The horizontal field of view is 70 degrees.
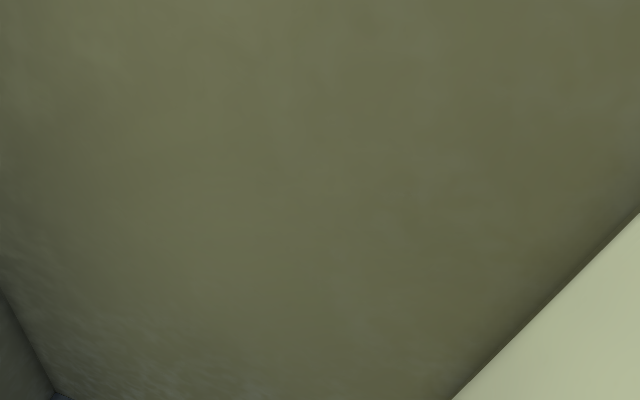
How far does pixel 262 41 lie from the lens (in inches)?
12.01

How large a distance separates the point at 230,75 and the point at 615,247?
295mm

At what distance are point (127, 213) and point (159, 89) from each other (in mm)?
175

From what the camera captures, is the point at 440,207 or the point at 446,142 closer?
the point at 446,142

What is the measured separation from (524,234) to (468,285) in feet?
0.250

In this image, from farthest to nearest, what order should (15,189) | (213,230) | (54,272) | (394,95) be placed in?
(54,272), (15,189), (213,230), (394,95)

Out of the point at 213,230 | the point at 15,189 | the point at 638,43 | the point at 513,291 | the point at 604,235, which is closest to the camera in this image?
the point at 638,43

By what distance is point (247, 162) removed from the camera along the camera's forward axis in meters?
0.381

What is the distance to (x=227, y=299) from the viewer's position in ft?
1.746

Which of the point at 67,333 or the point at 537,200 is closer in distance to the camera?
the point at 537,200

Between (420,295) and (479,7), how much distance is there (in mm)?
261

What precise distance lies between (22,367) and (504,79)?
95.2 cm

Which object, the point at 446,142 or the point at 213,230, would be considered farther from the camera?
the point at 213,230

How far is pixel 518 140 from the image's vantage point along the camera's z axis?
297 millimetres

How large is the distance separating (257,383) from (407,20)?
555 millimetres

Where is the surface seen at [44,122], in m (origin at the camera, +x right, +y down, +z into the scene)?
(-0.256, -0.072, 0.425)

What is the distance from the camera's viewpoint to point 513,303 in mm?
396

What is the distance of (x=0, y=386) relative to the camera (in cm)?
80.0

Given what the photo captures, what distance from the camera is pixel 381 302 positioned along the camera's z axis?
1.475 feet

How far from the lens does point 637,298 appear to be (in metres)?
0.273

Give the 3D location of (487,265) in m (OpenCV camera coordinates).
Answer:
(0.138, 0.054, 0.376)

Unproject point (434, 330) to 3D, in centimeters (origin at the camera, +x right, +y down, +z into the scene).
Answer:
(11.4, 12.9, 45.3)

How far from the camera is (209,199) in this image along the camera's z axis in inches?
16.77
